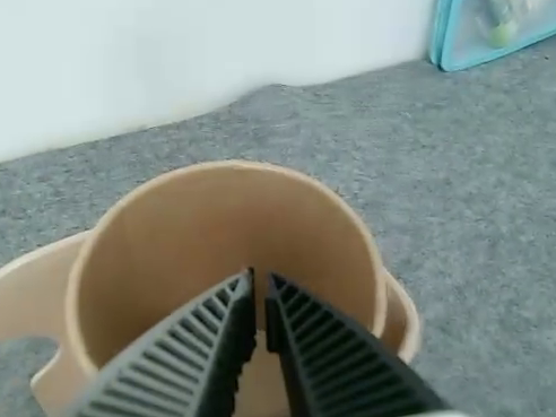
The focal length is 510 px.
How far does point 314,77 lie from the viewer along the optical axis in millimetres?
489

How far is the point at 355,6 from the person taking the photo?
1.483 feet

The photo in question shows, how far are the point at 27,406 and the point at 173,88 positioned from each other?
25.8 cm

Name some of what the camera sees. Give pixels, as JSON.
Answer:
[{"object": "nested paper cups", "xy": [218, 223]}]

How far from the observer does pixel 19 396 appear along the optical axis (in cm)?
27.1

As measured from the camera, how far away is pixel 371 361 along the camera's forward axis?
3.71 inches

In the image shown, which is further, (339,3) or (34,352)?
(339,3)

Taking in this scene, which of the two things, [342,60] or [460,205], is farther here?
[342,60]

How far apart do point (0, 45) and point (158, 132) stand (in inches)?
4.87

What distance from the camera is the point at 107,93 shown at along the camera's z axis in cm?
39.8

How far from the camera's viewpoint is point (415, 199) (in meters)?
0.378

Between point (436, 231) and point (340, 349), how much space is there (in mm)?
281

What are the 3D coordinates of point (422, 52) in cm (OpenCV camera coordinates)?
(15.3, -16.5, 53.2)

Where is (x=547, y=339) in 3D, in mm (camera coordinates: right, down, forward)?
(166, 81, 314)

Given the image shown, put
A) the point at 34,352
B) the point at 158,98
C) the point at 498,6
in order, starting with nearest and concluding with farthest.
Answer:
1. the point at 34,352
2. the point at 158,98
3. the point at 498,6

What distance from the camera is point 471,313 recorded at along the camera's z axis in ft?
1.053

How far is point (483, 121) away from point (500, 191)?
0.268ft

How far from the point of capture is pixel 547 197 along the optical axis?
38.8cm
